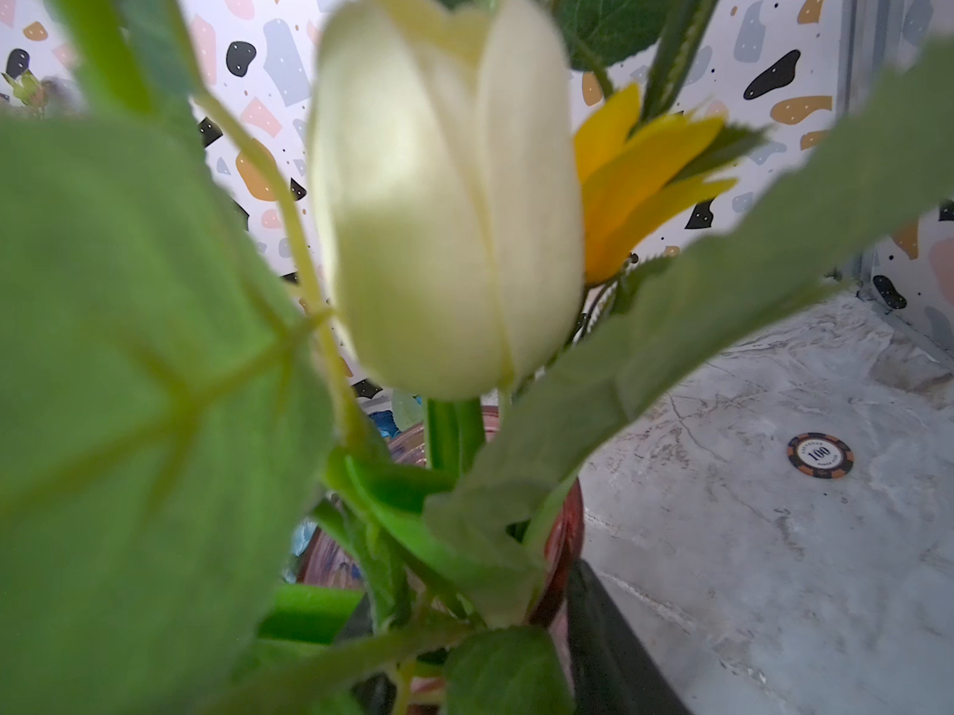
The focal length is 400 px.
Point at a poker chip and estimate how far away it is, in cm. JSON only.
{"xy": [821, 455], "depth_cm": 31.1}
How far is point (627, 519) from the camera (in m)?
0.332
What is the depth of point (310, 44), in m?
0.421
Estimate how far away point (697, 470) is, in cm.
34.1
